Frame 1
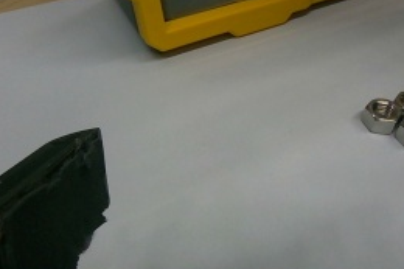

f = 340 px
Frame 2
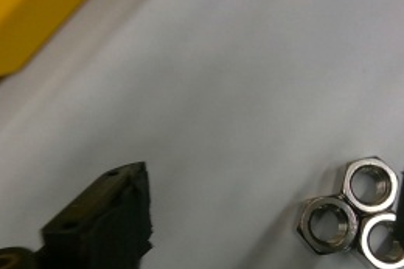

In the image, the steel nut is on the right.
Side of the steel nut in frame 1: right.
